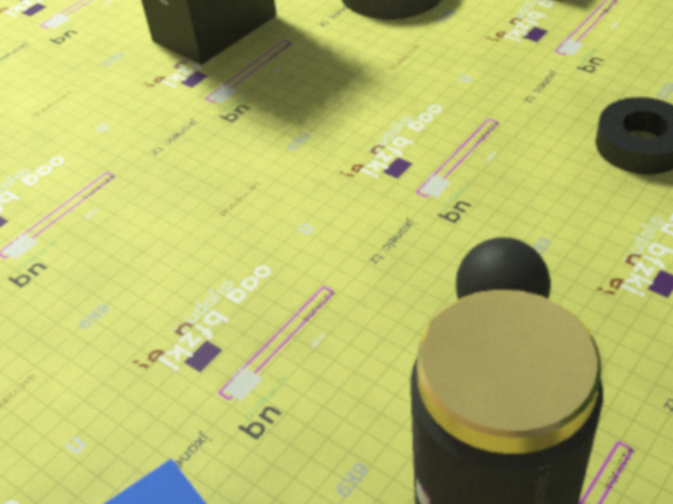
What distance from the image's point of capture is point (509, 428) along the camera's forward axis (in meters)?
0.33

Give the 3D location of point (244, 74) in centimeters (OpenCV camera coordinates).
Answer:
(-7.6, -14.8, 74.4)

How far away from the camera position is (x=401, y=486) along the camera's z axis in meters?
0.47

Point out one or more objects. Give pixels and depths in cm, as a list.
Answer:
- jar (502, 433): 33.0 cm

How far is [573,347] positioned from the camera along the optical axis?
353 mm

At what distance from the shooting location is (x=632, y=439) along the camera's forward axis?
0.48 metres

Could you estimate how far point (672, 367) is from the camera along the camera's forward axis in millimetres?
506

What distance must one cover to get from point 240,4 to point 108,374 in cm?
36.4

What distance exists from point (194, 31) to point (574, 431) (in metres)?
0.51

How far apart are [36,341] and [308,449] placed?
19.3 cm

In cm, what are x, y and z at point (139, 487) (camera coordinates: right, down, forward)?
(-9.8, 11.8, 44.8)

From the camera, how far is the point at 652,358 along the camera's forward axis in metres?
0.51

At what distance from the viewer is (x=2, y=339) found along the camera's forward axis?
565 mm

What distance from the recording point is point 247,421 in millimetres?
507
